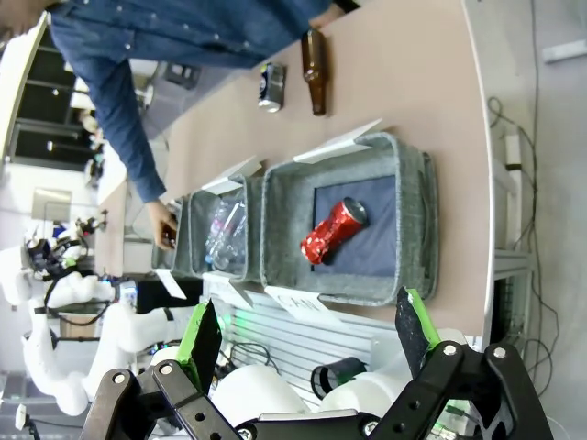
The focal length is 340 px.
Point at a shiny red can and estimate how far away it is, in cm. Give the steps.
Pixel: (332, 230)
Edge pixels: (304, 254), (363, 205)
Apparent span = √((363 − 304)² + (254 − 205)²) = 77 px
Actual span ≈ 13.2 cm
Depth = focal length × actual span / apparent span = 340 × 13.2 / 77 = 58.3 cm
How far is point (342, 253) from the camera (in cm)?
57.4
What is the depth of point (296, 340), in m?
0.865
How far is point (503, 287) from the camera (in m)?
0.943
